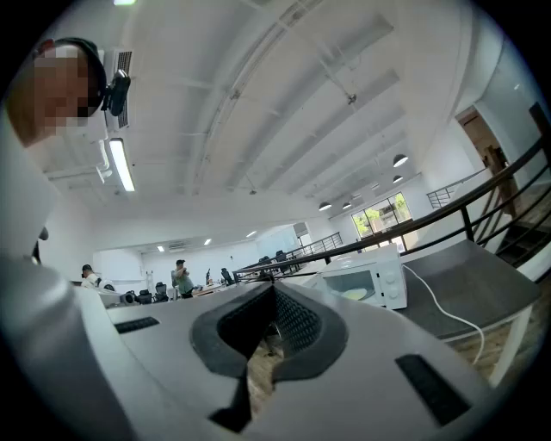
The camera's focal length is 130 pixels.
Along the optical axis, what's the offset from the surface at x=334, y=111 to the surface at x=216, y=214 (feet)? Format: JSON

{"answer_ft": 4.6}

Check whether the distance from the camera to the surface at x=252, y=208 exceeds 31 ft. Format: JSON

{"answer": false}

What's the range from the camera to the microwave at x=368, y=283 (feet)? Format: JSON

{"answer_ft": 2.3}

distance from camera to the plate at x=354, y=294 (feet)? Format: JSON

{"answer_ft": 2.1}

